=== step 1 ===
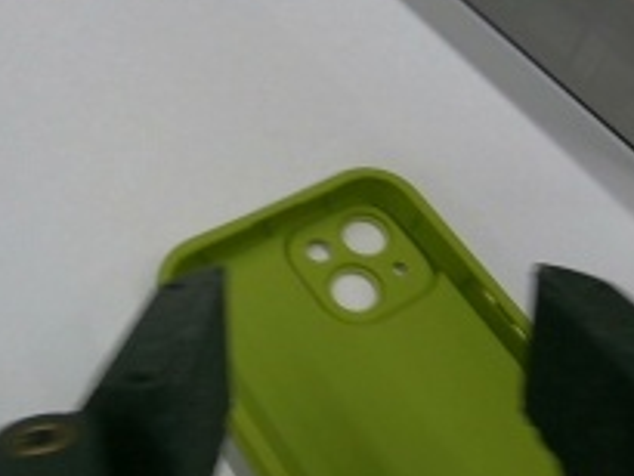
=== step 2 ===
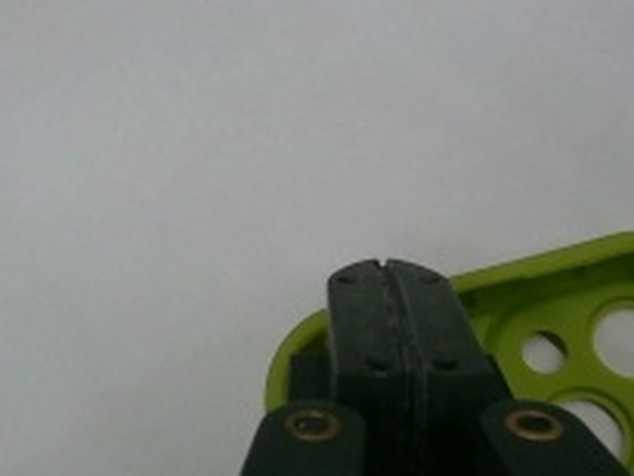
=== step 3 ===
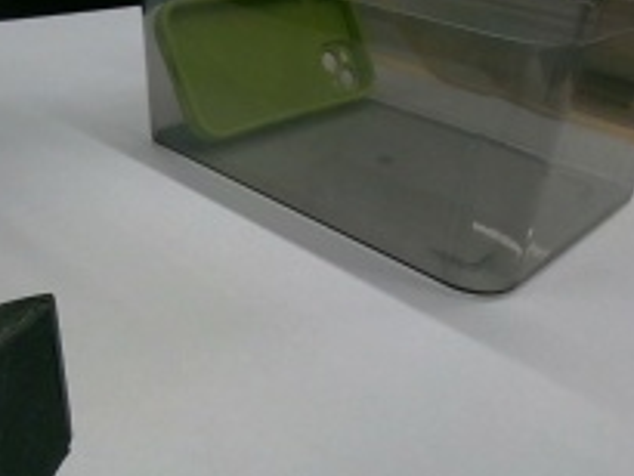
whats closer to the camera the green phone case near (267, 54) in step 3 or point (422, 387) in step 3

I'd say point (422, 387) in step 3.

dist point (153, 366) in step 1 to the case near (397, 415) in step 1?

About 97 mm apart.

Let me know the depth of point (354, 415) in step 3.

About 201 mm.

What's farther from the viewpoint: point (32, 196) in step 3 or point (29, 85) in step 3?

Point (29, 85) in step 3 sits farther back.

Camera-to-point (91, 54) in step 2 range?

Estimated at 163 mm.

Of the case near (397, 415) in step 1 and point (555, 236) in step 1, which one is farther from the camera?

Point (555, 236) in step 1 is the farther one.

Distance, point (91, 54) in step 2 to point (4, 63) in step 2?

Just about 23 mm.

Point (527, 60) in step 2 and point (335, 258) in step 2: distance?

approx 58 mm

